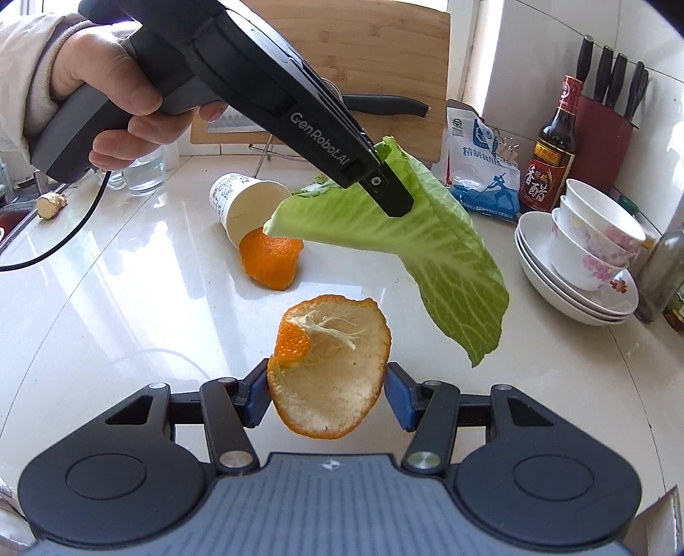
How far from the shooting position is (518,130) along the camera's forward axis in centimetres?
43.1

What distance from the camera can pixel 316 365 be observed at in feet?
0.413

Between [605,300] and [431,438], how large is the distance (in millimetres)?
338

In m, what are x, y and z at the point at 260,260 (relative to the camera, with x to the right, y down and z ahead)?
(-0.062, -0.029, 0.272)

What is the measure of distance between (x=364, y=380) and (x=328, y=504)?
83 mm

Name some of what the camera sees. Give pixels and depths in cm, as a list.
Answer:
- tipped white paper cup (244, 205): 27.1 cm
- cupped orange peel (331, 372): 12.6 cm

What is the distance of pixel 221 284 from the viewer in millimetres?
273

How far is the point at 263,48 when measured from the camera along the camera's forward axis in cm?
6.9

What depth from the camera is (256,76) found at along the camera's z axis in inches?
2.87

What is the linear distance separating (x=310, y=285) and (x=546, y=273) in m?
0.229

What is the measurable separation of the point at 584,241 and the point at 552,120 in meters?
0.242

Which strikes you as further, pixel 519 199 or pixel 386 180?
pixel 519 199

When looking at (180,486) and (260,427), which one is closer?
(180,486)

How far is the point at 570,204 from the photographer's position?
245 millimetres

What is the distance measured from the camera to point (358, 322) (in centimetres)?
13.8

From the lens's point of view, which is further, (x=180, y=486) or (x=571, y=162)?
(x=571, y=162)

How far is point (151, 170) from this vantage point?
375 mm

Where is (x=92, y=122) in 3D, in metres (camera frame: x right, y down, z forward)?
(-0.110, -0.079, 0.099)
